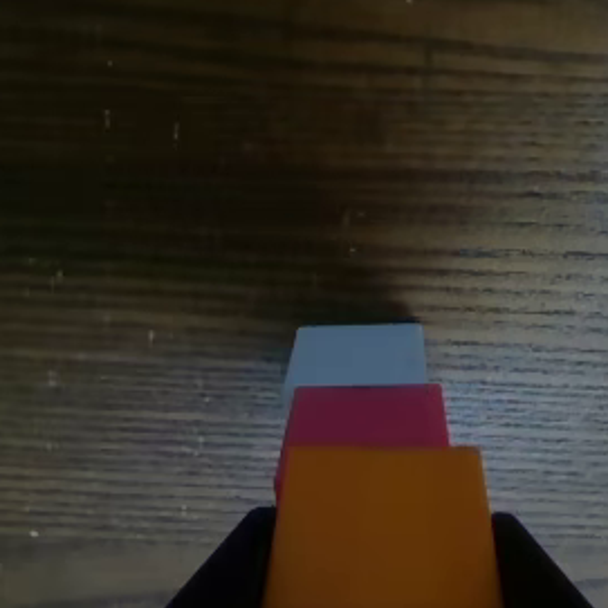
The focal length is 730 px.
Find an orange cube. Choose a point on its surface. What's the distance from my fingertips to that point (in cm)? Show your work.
Where the fingertips would meet: pixel (374, 555), depth ≈ 9.6 cm
Orange cube: pixel (380, 591), depth ≈ 7.8 cm
Ahead = object depth - fingertip depth = 7.8 - 9.6 = -1.8 cm
Right of the fingertips ≈ 0.1 cm
Down from the fingertips ≈ -0.3 cm
Total distance = √(ahead² + right² + down²) = √((-1.8)² + 0.1² + (-0.3)²) = 1.8 cm
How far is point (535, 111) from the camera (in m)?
0.136
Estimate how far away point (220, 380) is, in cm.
15.5
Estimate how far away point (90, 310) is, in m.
0.150
